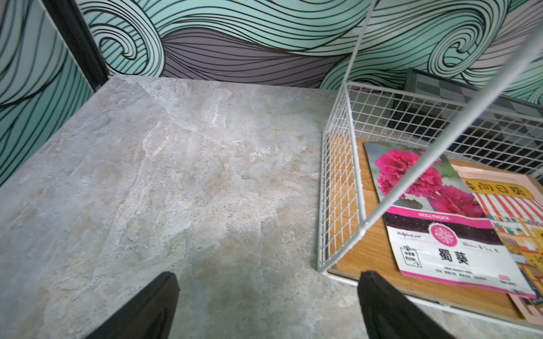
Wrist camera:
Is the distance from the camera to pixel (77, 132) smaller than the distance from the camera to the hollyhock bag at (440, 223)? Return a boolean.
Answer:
False
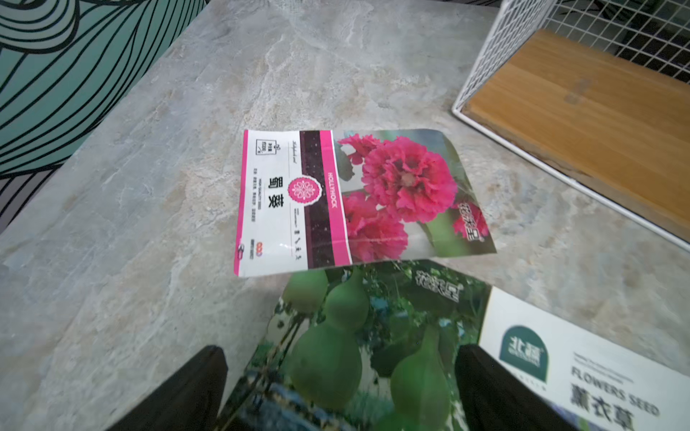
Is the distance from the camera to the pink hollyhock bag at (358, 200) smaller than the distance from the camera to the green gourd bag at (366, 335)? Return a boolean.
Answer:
False
